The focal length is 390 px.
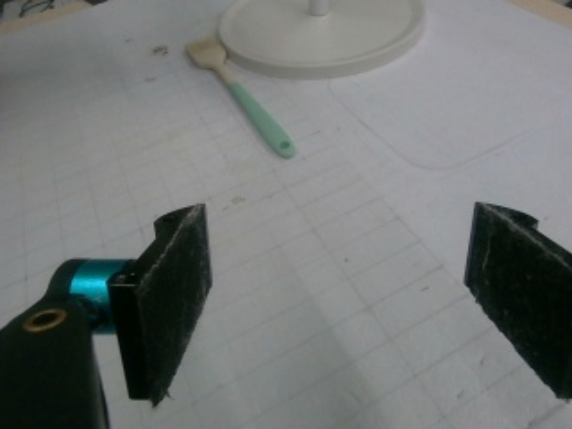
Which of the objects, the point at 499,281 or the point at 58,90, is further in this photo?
the point at 58,90

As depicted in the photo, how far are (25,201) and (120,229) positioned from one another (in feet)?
0.284

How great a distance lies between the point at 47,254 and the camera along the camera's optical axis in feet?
0.810

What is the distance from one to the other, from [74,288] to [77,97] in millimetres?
347

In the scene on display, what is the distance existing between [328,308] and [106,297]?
0.143m

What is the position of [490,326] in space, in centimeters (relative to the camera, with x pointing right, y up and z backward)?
(9.9, -5.4, -18.3)

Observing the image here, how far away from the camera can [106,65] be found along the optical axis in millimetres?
395

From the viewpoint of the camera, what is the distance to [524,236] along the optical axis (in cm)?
8.0

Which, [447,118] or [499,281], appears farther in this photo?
[447,118]

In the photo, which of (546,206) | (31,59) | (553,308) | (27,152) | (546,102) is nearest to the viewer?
(553,308)

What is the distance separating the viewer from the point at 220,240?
0.237 metres

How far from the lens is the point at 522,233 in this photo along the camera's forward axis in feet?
0.264

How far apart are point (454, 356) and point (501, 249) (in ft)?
0.362

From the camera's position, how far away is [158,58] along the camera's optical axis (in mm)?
392

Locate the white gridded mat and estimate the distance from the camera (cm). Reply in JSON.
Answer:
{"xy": [349, 222], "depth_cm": 23.3}

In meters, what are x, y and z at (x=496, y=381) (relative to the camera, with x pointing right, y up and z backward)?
(0.093, -0.074, -0.168)

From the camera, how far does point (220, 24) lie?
402 millimetres

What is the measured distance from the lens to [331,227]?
233mm
